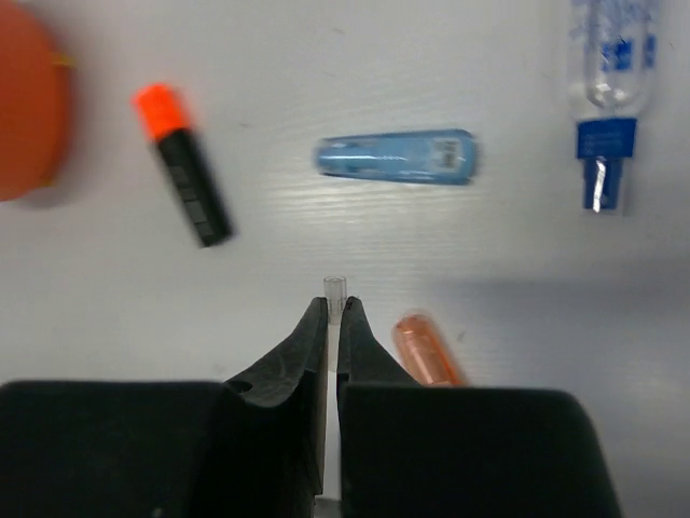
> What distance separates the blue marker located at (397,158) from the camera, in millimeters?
about 216 mm
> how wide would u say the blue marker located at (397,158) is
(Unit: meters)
about 0.025 m
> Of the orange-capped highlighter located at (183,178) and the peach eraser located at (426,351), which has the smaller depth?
the peach eraser
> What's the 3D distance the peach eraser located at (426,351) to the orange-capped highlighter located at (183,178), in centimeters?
about 18.0 cm
